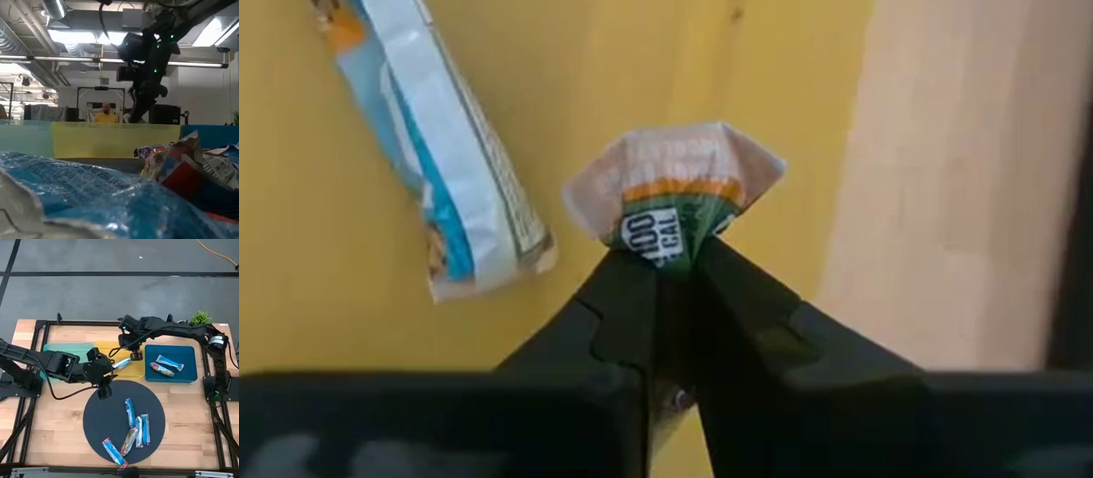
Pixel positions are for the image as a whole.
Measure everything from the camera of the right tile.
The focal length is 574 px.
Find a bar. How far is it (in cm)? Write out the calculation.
Location: (676, 184)
Opposite edges: (625, 135), (719, 231)
Size in pixels = √((719 − 625)² + (231 − 135)²) = 134 px
Actual size ≈ 2.2 cm
Depth = focal length × actual size ÷ size in pixels = 574 × 2.2 ÷ 134 = 9.4 cm
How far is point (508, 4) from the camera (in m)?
0.185
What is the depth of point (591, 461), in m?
0.044
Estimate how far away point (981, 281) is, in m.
0.213
